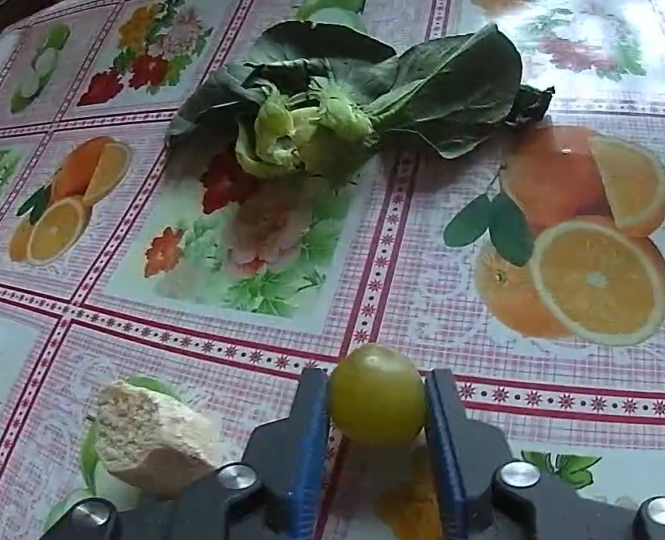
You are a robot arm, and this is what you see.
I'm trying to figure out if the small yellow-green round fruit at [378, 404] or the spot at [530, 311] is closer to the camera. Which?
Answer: small yellow-green round fruit at [378, 404]
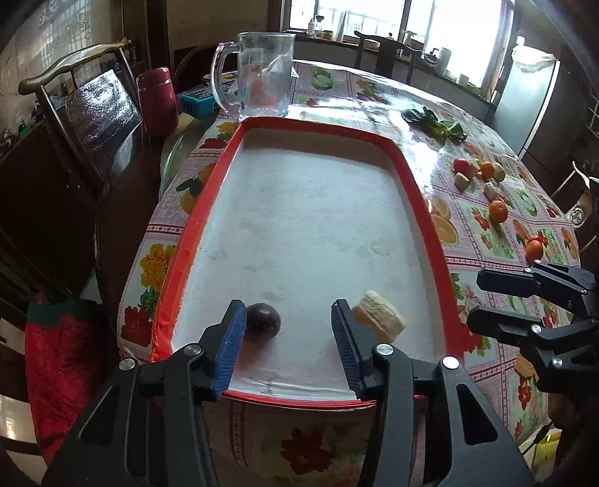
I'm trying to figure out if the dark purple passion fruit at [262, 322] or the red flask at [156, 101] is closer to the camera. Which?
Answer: dark purple passion fruit
